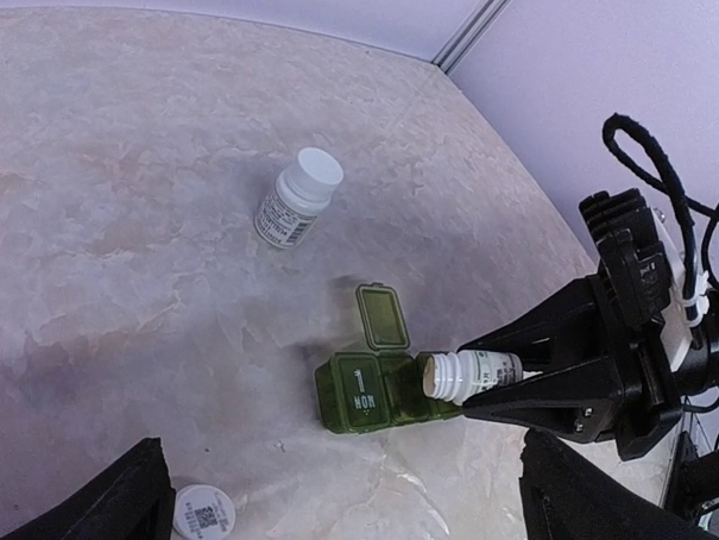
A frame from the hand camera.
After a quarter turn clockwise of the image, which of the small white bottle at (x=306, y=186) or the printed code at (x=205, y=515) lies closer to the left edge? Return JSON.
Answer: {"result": "the printed code"}
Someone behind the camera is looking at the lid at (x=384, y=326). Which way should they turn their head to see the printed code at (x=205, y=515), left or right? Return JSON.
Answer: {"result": "left"}
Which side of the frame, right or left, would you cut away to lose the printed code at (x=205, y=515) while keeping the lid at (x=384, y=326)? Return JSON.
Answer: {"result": "left"}
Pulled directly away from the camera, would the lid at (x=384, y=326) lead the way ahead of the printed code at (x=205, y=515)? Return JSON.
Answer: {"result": "yes"}
